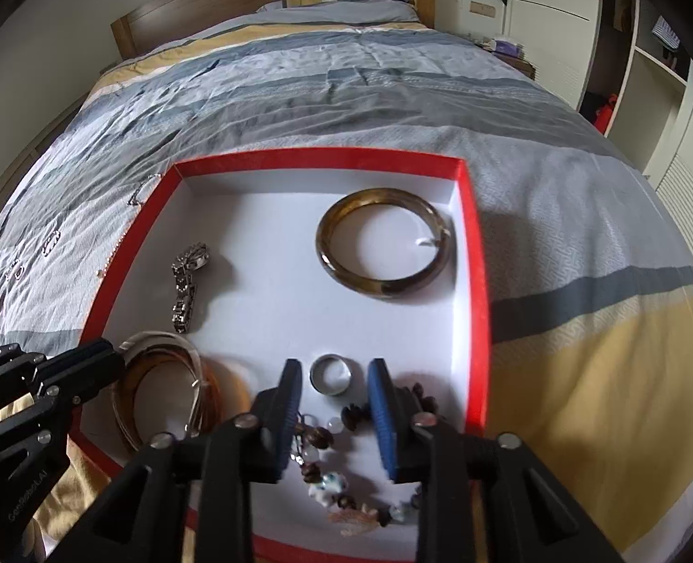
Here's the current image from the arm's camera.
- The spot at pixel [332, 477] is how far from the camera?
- 101 mm
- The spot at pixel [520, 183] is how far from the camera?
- 192 mm
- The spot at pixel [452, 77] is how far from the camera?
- 365 mm
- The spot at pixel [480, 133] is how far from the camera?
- 236 mm
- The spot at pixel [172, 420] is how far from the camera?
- 119 mm
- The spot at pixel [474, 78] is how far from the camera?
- 373 mm
